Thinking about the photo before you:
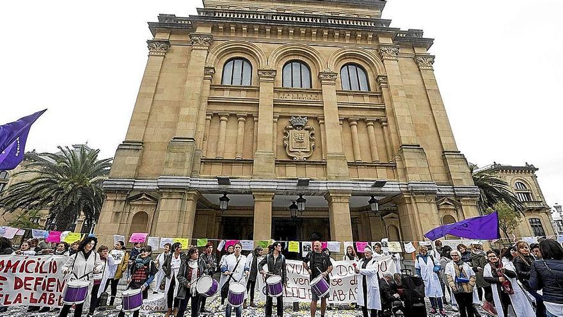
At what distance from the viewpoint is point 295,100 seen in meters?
15.5

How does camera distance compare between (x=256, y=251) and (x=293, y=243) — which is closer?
(x=256, y=251)

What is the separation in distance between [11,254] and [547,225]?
59603 millimetres

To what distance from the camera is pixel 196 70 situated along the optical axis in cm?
1530

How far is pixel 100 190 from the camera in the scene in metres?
19.0

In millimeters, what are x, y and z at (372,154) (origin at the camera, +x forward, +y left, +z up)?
(14930, -5539, 235)

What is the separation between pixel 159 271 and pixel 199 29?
15425 mm

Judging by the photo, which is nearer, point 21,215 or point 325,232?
point 325,232

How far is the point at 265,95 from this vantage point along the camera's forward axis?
1516 cm

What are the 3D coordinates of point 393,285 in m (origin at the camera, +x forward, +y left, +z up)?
(6.89, -3.17, -3.60)

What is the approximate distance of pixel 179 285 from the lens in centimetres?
629

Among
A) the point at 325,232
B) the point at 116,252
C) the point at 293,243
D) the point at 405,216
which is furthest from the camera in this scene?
the point at 325,232

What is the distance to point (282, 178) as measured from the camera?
13.1 m

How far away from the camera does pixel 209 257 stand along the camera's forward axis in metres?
7.66

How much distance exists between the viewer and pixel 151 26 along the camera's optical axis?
16766mm

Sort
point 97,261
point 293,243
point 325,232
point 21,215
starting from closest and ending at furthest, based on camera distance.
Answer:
point 97,261, point 293,243, point 325,232, point 21,215

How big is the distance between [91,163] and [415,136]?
78.7ft

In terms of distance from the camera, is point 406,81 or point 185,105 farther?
point 406,81

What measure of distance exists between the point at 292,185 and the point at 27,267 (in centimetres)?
992

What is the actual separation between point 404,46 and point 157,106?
17.8 metres

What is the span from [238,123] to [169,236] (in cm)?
730

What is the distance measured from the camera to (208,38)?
1641 cm

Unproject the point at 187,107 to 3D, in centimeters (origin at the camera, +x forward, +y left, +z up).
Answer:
(1427, 552, 295)
